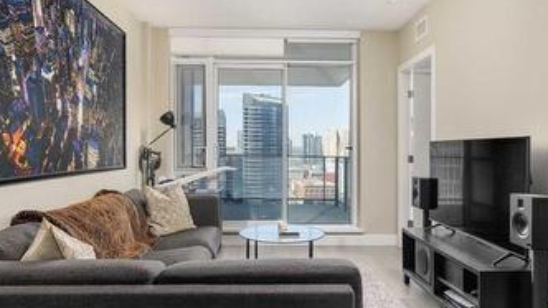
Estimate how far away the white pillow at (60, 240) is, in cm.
186.2
